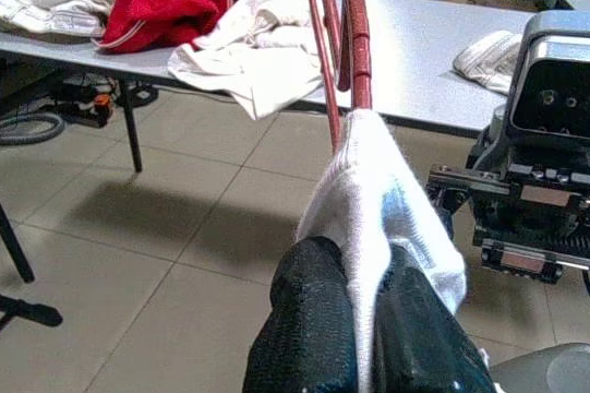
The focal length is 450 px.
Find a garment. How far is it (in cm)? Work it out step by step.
Location: (488, 61)
Endpoints: (479, 82), (492, 33)
Apparent span = √((492 - 479)² + (82 - 33)²) = 51 px
Real span ≈ 8.9 cm
Distance = focal length · real span / apparent span = 450 · 8.9 / 51 = 78.5 cm
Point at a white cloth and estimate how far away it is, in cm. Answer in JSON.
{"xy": [369, 203], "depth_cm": 7.8}
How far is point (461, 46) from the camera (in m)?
0.860
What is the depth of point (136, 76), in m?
0.708
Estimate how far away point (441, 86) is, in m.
0.735
